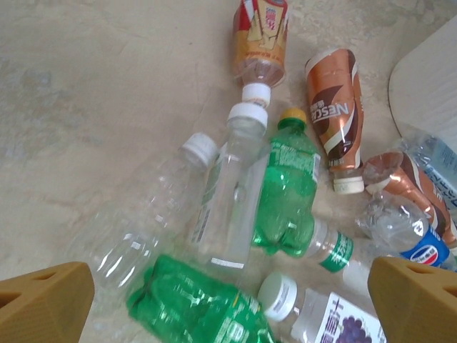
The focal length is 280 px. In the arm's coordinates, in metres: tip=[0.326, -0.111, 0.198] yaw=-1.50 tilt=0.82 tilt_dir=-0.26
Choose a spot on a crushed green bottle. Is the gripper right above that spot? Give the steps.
Crushed green bottle: at (184, 306)
Going straight down, the gripper lands at: (169, 264)
Offset right in the image ≈ 0.014 m
Offset up in the image ≈ -0.032 m
Image right, in the arm's axes = (cos(yaw), sin(yaw)) = (cos(-1.50), sin(-1.50)) = (0.071, -0.997)
Image up, in the arm's axes = (-sin(yaw), cos(yaw)) = (0.997, 0.071)
Move = offset right · image right + offset up · image up = 0.014 · (0.071, -0.997) + (-0.032) · (0.997, 0.071) = (-0.031, -0.016) m
New position = tip + move = (0.326, -0.111) + (-0.031, -0.016) = (0.295, -0.127) m
Distance to move = √((-0.031)² + (-0.016)²) = 0.035 m
Lined up (within 0.02 m)? 0.035 ≥ 0.02, so no
